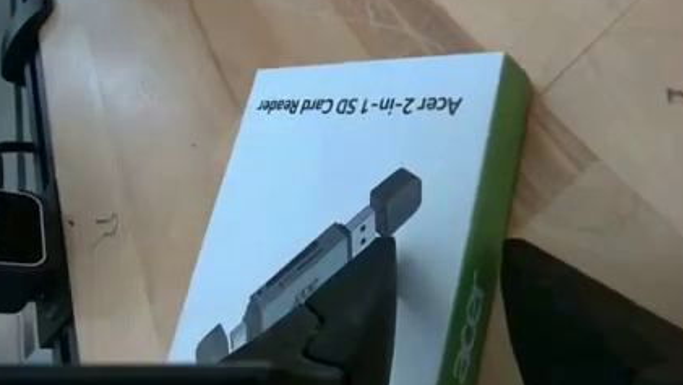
[request] What's the distance from my viewpoint to the point at [25, 125]?
[reply] Around 12.9 inches.
[request] What's the depth to the point at [206, 203]?
[reply] It's 7.4 inches away.
[request] Estimate how far from the lens the point at [369, 127] is.
[reply] The point at [369, 127] sits about 4.9 inches away.
[request] Which has the lower depth value, the point at [357, 364] or the point at [132, 354]?
[reply] The point at [357, 364] sits closer.
